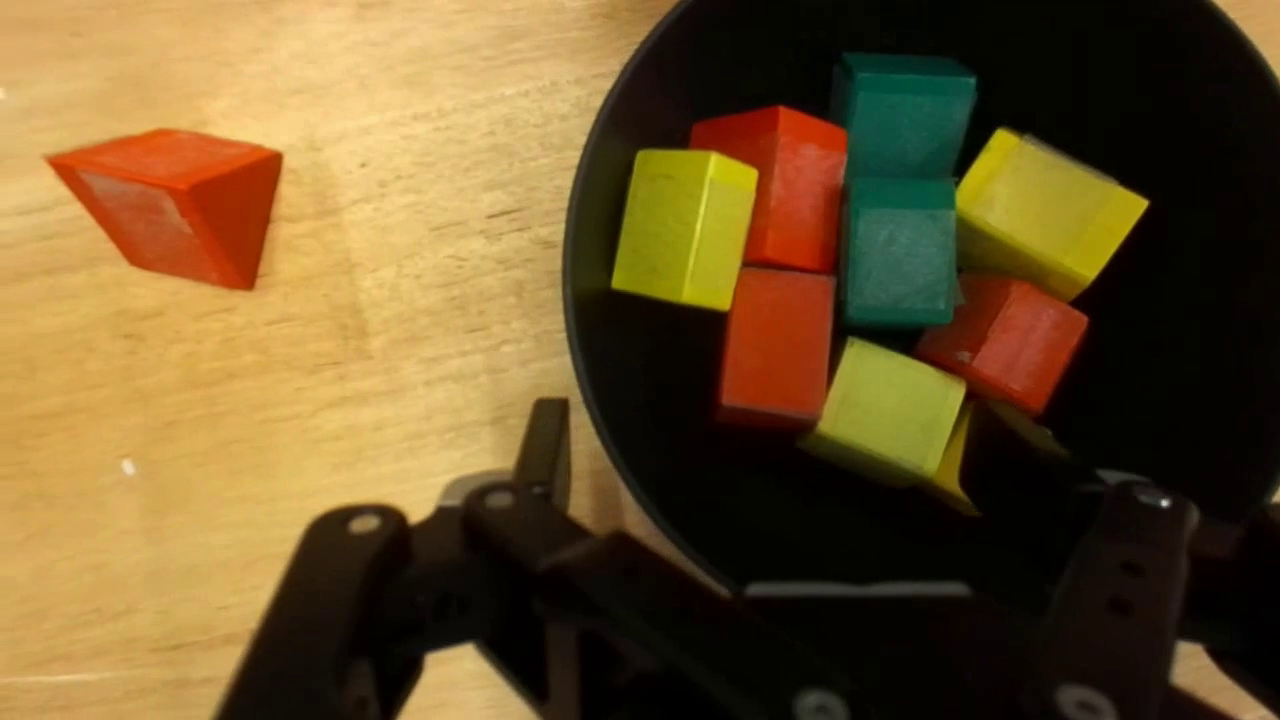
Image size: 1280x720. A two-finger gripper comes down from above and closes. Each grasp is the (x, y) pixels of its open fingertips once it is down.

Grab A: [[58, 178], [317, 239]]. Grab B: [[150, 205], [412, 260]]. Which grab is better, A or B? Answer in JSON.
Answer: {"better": "A", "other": "finger_hits_object"}

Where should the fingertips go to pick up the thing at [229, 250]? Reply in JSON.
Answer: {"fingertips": [[110, 122], [271, 286]]}

